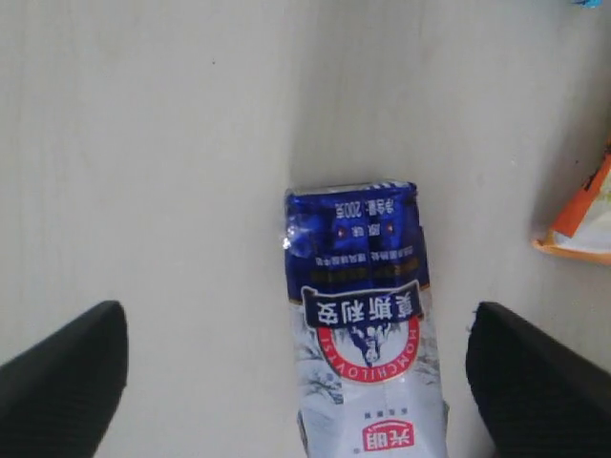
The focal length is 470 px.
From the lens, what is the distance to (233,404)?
207 mm

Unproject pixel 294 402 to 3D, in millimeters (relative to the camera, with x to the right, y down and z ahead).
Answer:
(-4, 85, 207)

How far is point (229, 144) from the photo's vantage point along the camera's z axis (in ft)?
0.656

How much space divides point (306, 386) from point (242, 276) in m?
0.057

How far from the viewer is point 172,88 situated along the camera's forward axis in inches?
7.78

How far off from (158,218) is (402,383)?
0.117 metres

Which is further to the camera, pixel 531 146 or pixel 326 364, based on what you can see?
pixel 531 146

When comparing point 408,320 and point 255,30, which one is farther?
point 255,30

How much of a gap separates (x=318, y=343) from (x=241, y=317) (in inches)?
2.02

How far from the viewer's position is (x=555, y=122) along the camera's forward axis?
0.207 meters

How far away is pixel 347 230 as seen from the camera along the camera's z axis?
16.4 centimetres

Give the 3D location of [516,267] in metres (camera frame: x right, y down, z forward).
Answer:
(0.094, 0.026, 0.210)

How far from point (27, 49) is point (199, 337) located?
0.456 feet

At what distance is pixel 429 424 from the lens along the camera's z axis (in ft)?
0.532

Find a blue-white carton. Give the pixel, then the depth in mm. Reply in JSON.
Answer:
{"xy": [361, 305], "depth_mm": 162}

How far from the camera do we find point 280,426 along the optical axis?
0.680 ft

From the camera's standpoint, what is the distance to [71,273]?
199mm

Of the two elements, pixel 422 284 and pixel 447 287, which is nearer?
pixel 422 284
